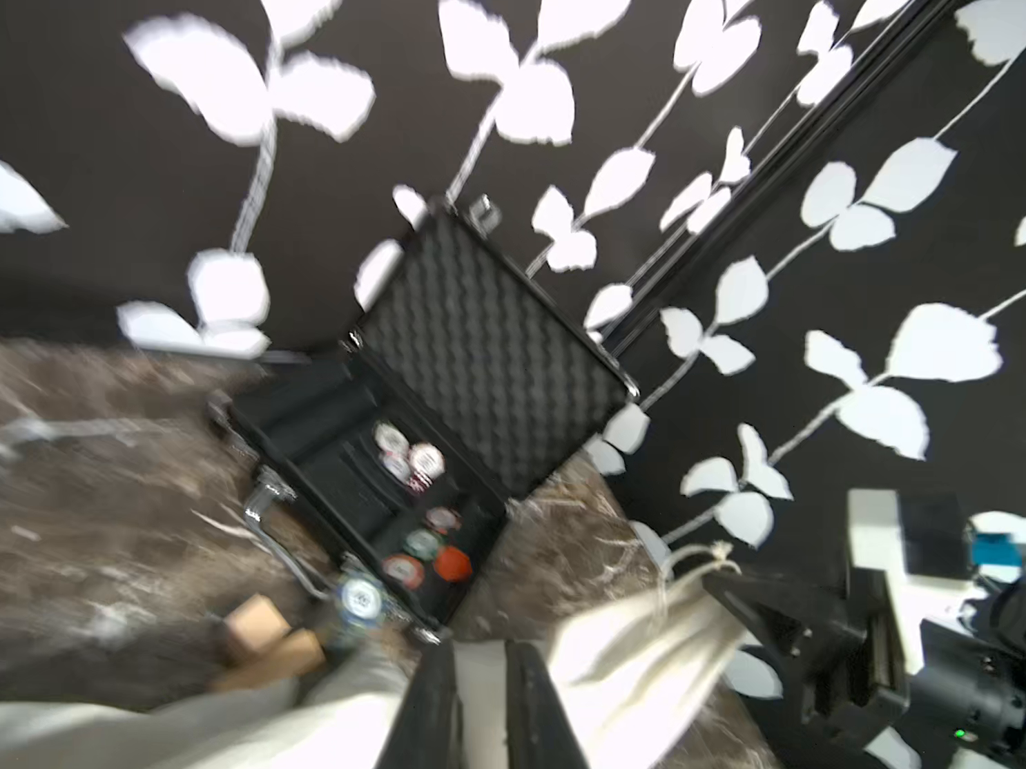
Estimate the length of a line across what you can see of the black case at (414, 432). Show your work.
Real size ≈ 32.5 cm
Edge pixels: (316, 536), (545, 296)
Size in the image = √((545 − 316)² + (536 − 296)²) = 332 px
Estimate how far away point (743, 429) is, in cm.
76.0
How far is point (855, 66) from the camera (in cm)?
65.5
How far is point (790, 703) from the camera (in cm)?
69.3
